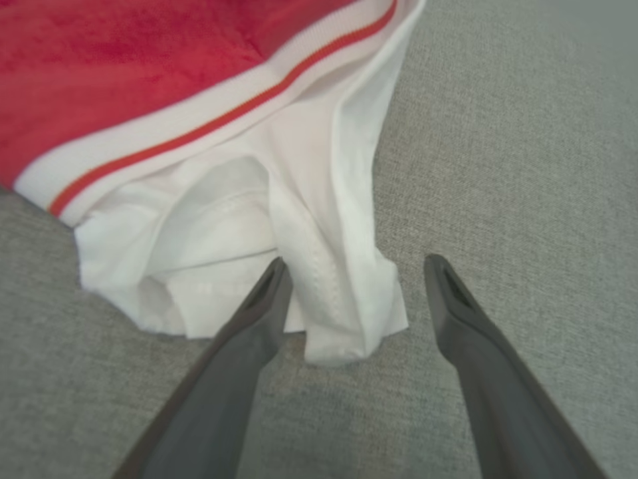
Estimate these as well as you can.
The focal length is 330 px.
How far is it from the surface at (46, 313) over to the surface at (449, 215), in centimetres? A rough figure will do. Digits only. 14
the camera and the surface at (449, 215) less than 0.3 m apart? Yes
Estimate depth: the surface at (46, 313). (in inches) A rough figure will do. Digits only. 4
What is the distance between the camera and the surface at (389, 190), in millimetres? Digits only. 131
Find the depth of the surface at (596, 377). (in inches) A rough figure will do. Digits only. 5
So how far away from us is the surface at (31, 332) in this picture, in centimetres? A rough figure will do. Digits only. 10
